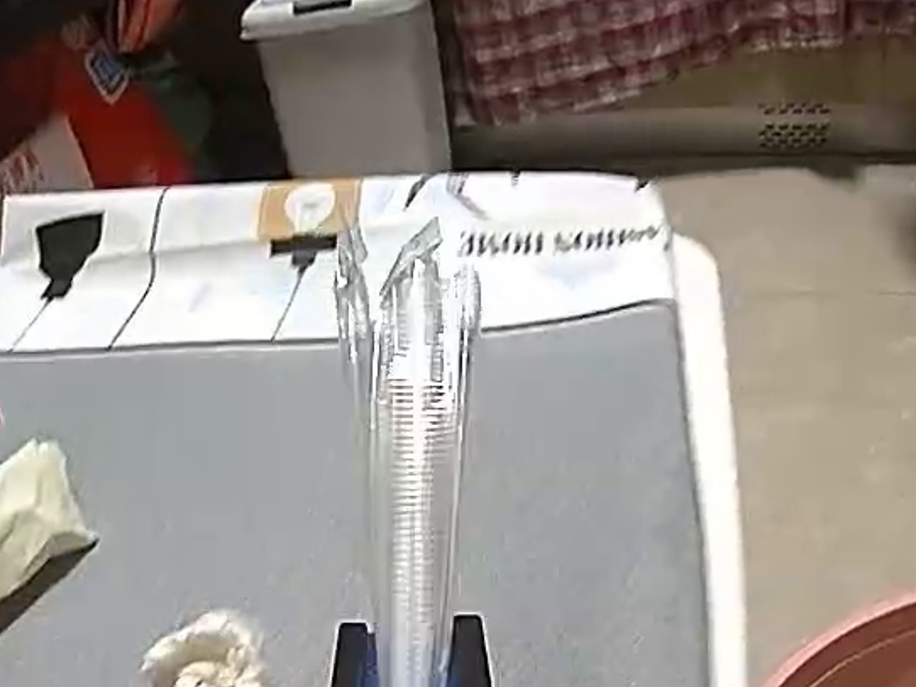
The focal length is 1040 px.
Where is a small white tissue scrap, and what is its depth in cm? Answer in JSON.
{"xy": [204, 674], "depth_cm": 33.4}
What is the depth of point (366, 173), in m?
1.155
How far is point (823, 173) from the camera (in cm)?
125.4
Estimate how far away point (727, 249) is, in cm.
114.5
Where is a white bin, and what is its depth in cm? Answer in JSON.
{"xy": [344, 32], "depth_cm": 103.9}
